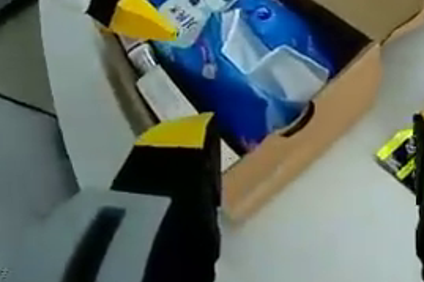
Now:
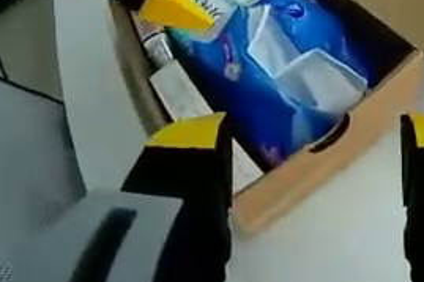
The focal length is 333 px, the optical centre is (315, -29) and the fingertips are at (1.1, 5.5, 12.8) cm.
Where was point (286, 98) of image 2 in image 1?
[258, 91]
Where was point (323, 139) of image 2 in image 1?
[293, 125]
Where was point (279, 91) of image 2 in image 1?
[251, 86]
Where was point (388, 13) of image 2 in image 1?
[348, 10]
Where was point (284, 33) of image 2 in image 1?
[254, 34]
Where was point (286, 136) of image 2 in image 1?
[261, 127]
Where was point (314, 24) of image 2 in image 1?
[281, 24]
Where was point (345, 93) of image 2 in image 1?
[310, 83]
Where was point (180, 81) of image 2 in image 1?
[164, 84]
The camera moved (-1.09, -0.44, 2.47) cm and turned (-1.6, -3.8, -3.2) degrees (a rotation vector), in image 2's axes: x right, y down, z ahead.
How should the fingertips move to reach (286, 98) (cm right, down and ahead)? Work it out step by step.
Match in image 1: (258, 91)
Lens distortion: small
With the camera's turn undone = (258, 91) rotated by (1.6, 3.8, 3.2) degrees = (275, 77)
Parallax in y = 77 - 98 = -21 px
Pixels from centre = 77 - (-29) = 106 px
Depth = (focal length × move down - pixels from centre × move ahead) / parallax = (333 × (-0.44) - 106 × 2.47) / (-21) = (-146.52 - 261.82) / (-21) = -408.34 / (-21) = 19.4 cm
Right of the camera ≈ -1.8 cm
Down from the camera ≈ 7.9 cm
From the fingertips = (right, down, depth) - fingertips = (-1.8, 7.9, 19.4) - (1.1, 5.5, 12.8) = (-2.9, 2.4, 6.6) cm
Between the fingers? no
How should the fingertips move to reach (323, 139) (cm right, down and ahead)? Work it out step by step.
Match in image 1: (293, 125)
Lens distortion: too large to triangulate
Depth ≈ 16.5 cm
Right of the camera ≈ 0.5 cm
Down from the camera ≈ 9.2 cm
From the fingertips = (right, down, depth) - fingertips = (0.5, 9.2, 16.5) - (1.1, 5.5, 12.8) = (-0.6, 3.7, 3.7) cm
Between the fingers? no
